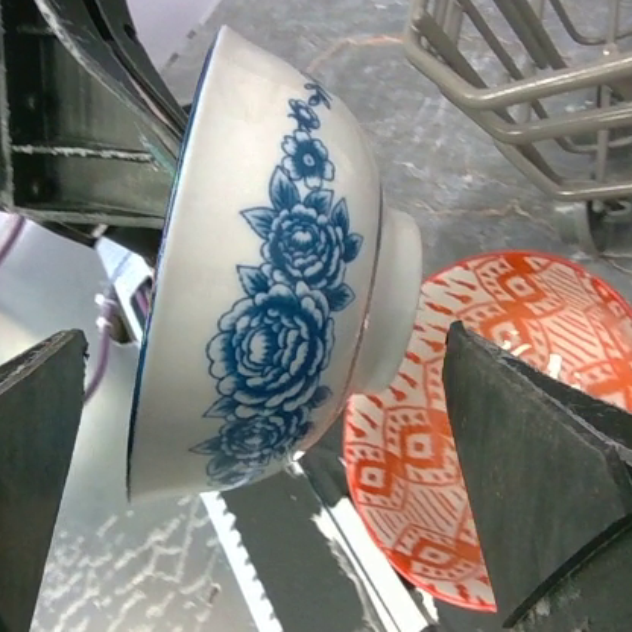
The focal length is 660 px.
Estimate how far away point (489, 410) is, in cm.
11.8
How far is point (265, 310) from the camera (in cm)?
11.9
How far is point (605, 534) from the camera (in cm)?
7.8
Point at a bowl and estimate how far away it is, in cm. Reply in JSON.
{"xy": [289, 260], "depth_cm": 12.0}
